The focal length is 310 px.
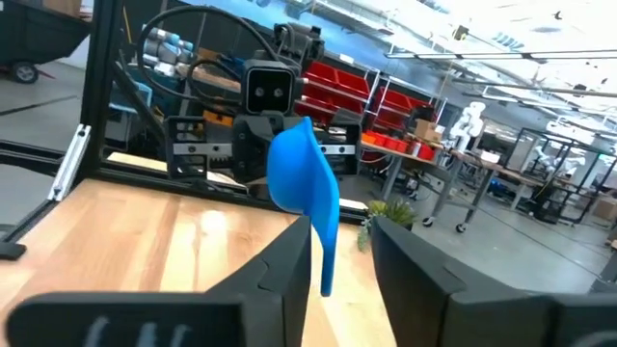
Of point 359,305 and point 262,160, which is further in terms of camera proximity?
point 359,305

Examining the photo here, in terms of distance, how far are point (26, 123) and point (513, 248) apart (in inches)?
209.63

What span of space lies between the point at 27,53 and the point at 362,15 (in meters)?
4.45

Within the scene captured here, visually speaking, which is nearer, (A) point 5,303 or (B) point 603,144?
(A) point 5,303

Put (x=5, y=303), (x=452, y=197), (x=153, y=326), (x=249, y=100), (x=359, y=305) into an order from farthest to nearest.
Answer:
(x=452, y=197)
(x=359, y=305)
(x=5, y=303)
(x=249, y=100)
(x=153, y=326)

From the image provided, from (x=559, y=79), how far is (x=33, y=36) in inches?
278.57

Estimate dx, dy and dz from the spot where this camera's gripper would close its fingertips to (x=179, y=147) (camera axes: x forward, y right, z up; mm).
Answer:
(161, -124, 42)

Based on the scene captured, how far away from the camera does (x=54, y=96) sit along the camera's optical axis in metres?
3.79

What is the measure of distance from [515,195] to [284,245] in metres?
6.17

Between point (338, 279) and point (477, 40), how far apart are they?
551.7 centimetres

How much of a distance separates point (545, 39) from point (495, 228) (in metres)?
2.72

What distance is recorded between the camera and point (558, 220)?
4902mm

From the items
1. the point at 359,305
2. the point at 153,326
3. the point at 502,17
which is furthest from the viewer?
the point at 502,17

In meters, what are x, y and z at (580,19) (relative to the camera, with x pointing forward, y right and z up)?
(3.827, 3.328, 1.917)

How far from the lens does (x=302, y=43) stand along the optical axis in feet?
1.65

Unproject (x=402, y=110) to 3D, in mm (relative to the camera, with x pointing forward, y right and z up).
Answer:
(4779, 1401, 991)

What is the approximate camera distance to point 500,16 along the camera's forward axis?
4322 millimetres

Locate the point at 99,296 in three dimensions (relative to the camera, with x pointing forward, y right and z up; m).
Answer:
(0.036, -0.024, -0.014)

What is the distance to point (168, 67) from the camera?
92.54 inches

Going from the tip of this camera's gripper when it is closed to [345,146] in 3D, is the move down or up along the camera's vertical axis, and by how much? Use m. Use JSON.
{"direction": "up", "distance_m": 0.048}

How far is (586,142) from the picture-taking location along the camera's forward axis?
4750mm

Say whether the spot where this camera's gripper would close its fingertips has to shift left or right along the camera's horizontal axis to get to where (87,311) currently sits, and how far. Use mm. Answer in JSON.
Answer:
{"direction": "left", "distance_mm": 36}

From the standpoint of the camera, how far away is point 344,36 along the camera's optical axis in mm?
5012

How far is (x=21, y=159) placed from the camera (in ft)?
1.88

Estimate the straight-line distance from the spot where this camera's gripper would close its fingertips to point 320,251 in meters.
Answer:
0.54

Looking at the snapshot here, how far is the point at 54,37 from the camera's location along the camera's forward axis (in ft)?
12.10

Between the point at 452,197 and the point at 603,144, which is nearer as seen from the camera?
the point at 452,197
